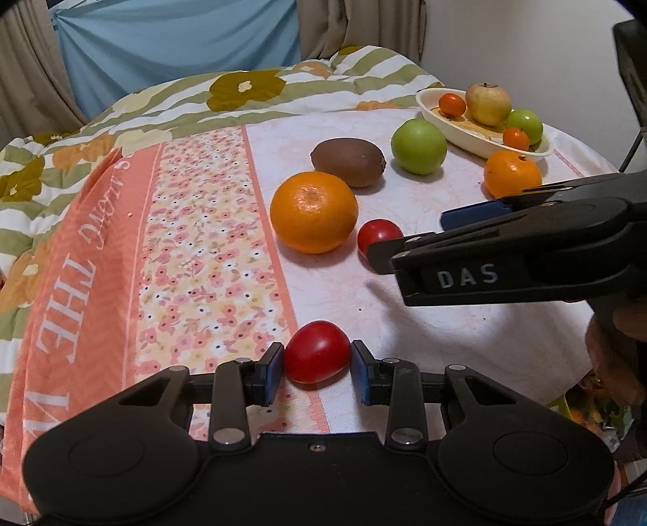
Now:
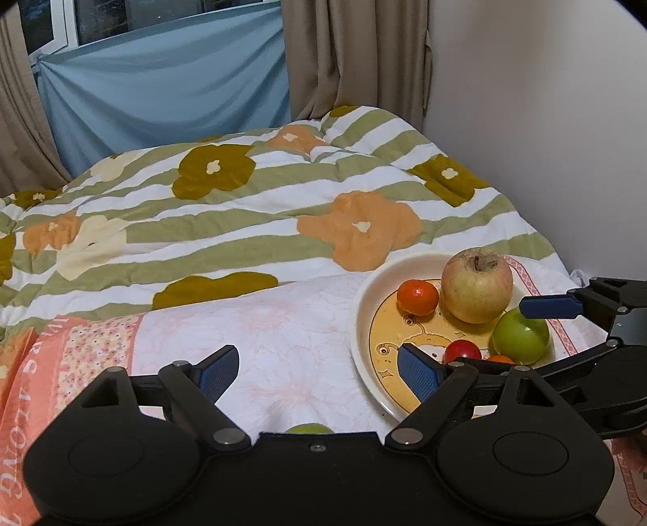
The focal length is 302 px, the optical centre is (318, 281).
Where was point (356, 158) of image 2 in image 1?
[370, 78]
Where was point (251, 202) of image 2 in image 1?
[285, 108]
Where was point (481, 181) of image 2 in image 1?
hidden
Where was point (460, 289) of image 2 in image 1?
[479, 95]
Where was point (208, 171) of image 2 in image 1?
[240, 89]
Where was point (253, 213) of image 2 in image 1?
[289, 114]
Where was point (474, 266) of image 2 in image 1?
[484, 87]
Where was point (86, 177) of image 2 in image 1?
[108, 113]
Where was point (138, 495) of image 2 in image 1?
on the gripper
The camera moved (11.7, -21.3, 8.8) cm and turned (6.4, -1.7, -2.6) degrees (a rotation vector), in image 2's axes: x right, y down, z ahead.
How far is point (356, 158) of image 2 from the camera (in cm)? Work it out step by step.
Match in image 1: (370, 78)
Lens distortion: too large to triangulate
Depth by eye ≈ 78.4 cm
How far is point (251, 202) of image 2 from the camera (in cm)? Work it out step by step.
Match in image 1: (285, 108)
Lens distortion: too large to triangulate
Depth by eye ≈ 71.1 cm
